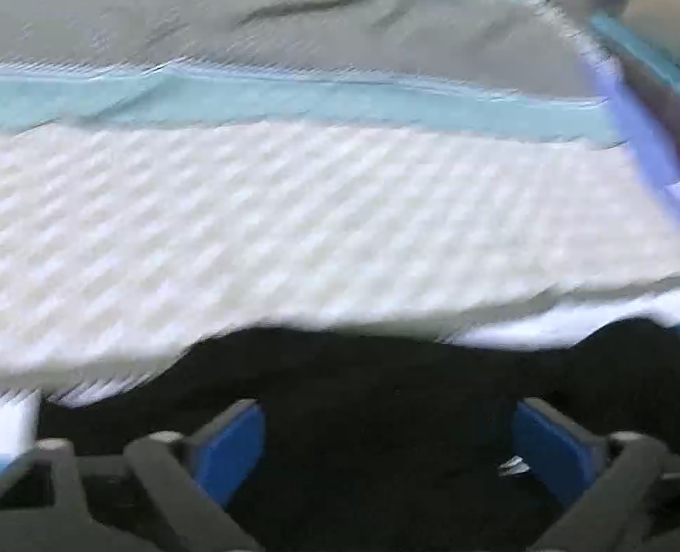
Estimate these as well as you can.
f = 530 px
the spot at (237,208) depth: 392 mm.
depth order the spot at (472,158) vs the spot at (494,248) - farther: The spot at (472,158).
the spot at (308,404) vs the spot at (651,302) closest: The spot at (308,404).
the spot at (122,39) range from camera: 475 mm.
